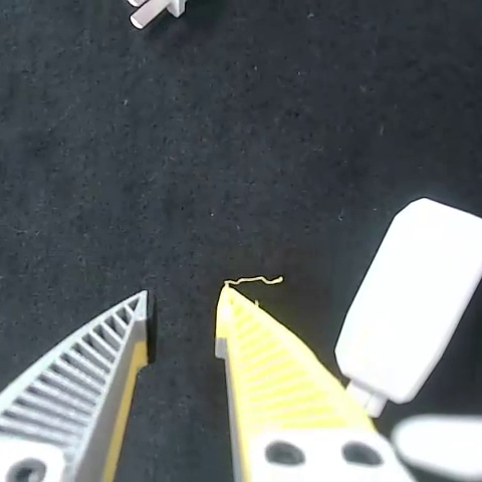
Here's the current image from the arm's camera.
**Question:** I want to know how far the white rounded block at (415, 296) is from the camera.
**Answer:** Around 11.3 centimetres.

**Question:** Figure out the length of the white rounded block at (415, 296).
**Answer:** It's about 5.0 centimetres long.

